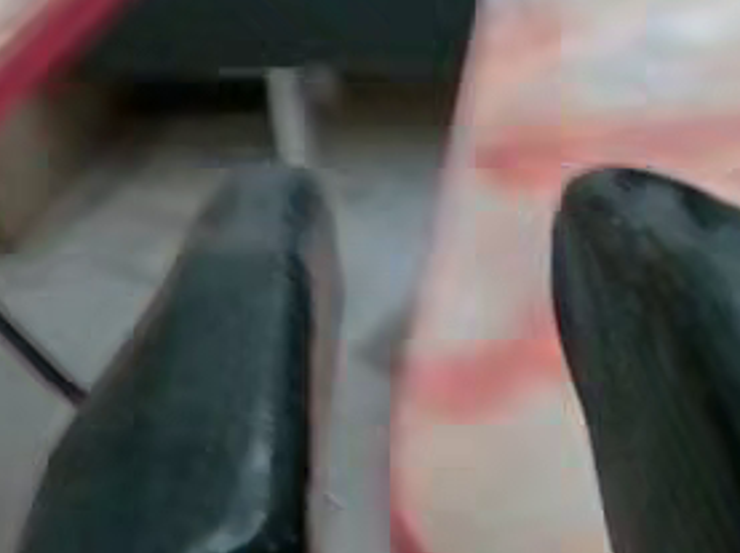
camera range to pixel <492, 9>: 0.31 metres
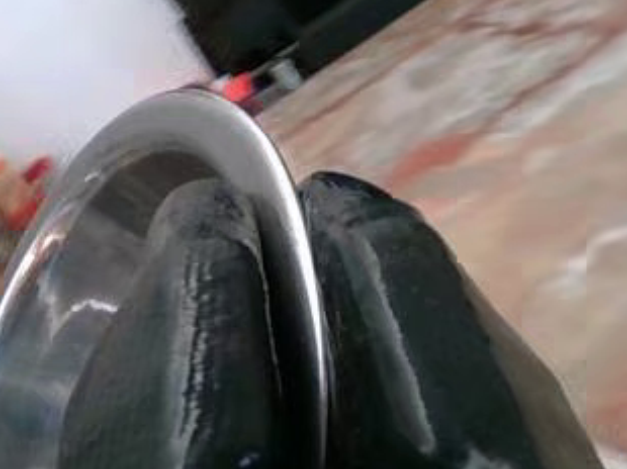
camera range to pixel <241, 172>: 0.10 metres
